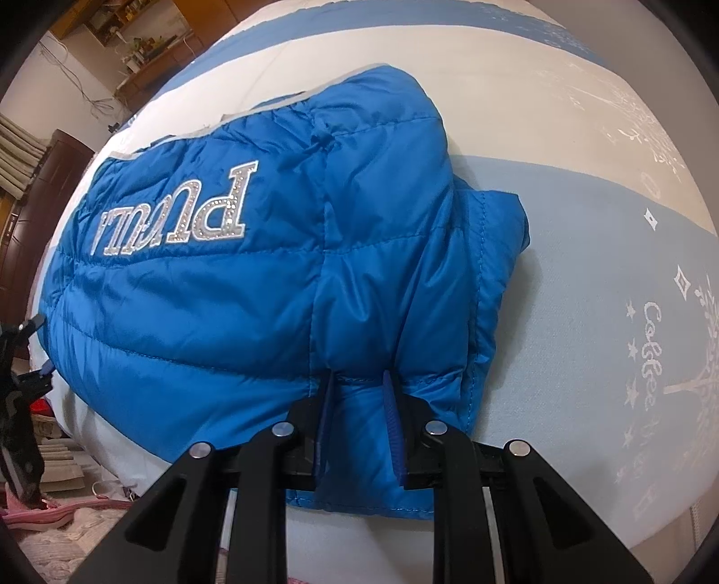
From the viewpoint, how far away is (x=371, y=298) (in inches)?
4.55

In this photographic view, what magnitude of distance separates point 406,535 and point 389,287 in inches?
5.46

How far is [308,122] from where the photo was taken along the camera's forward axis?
146 millimetres

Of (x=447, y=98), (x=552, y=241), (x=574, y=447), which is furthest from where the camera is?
(x=447, y=98)

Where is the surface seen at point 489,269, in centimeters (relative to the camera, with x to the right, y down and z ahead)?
(5.9, -1.6, 11.4)

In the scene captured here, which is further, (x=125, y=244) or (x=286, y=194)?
(x=125, y=244)

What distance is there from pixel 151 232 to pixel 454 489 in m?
0.229

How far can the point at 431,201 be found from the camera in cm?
11.4

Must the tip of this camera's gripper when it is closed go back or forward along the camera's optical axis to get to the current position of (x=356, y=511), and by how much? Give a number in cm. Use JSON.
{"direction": "back", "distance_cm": 2.7}

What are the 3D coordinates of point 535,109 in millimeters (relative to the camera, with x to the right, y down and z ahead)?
(165, -181, 168)

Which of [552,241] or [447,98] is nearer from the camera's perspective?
[552,241]

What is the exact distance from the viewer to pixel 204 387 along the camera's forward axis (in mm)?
127

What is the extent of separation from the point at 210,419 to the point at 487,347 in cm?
14.5

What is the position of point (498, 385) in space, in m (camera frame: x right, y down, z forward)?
(0.073, 0.043, 0.127)

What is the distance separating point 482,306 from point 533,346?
0.156 ft

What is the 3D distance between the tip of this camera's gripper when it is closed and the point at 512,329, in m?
0.085

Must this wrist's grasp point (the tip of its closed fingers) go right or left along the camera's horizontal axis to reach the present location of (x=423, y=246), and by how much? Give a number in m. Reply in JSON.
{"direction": "right", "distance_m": 0.026}

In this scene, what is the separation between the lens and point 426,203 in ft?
0.376

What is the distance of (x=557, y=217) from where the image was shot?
0.142 m

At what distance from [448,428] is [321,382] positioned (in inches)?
2.24

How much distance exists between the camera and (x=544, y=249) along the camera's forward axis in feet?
0.457

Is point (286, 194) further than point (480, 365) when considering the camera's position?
Yes

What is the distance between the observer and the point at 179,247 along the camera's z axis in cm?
14.5

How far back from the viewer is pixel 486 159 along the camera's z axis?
0.162m

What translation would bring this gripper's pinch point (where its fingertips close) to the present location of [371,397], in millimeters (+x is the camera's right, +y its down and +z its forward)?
(4, 6, -9)

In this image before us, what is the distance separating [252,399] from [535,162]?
242 mm

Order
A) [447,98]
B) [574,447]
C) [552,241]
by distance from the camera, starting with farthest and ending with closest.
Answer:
[447,98] → [552,241] → [574,447]
